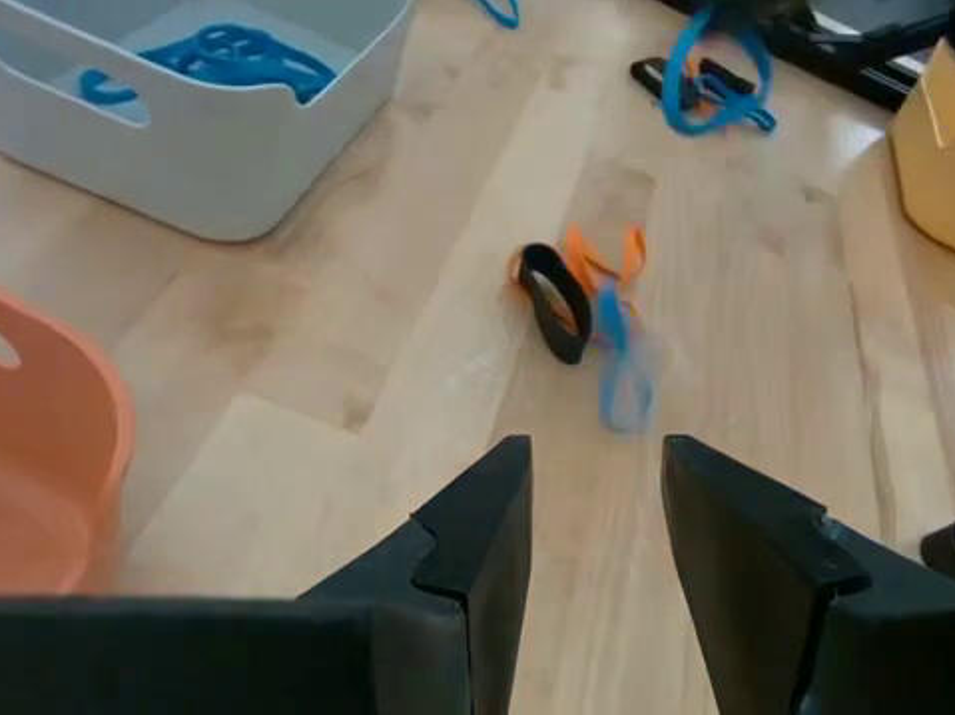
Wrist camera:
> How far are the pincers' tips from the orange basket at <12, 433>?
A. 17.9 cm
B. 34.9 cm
A
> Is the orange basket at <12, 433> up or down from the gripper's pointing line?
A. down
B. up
A
